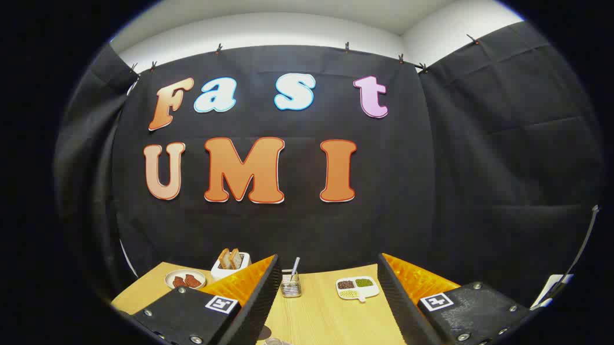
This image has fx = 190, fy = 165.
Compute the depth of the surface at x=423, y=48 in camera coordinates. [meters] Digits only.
0.981

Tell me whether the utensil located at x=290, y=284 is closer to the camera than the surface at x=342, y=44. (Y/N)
Y

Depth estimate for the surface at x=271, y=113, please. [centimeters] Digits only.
77.2

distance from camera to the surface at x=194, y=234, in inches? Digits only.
28.0

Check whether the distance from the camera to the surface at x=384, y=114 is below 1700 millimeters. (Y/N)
Y

